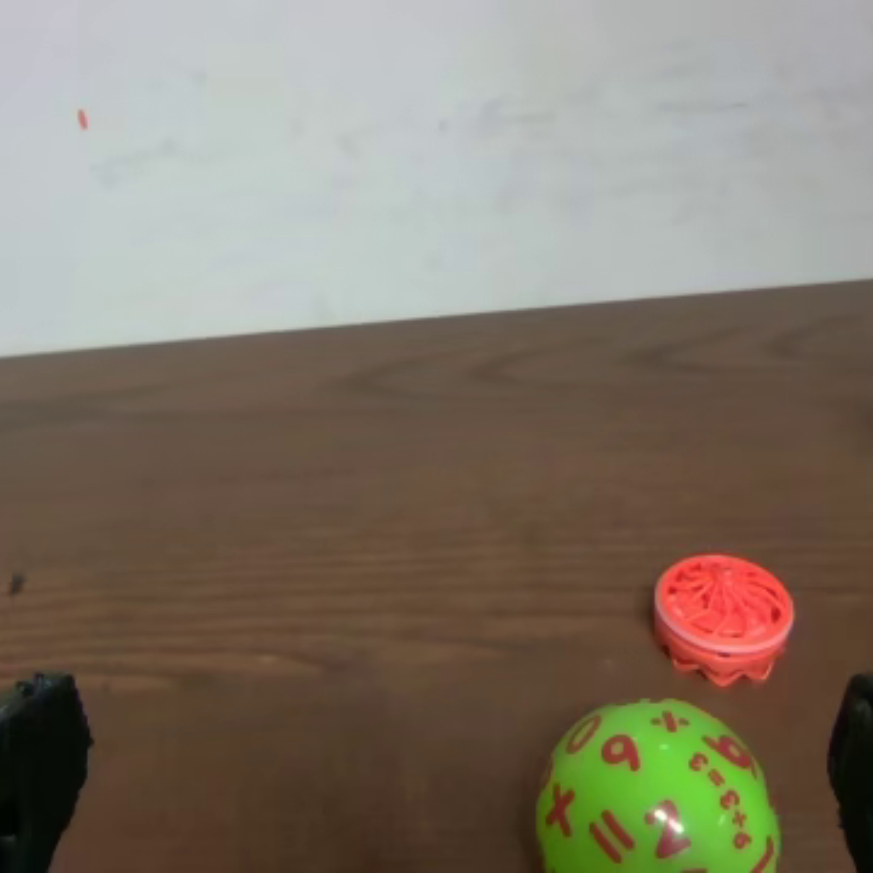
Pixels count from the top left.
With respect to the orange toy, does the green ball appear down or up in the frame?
Down

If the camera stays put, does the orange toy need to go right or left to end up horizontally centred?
Left

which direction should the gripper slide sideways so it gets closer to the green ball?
Right

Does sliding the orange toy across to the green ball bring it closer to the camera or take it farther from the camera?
Closer

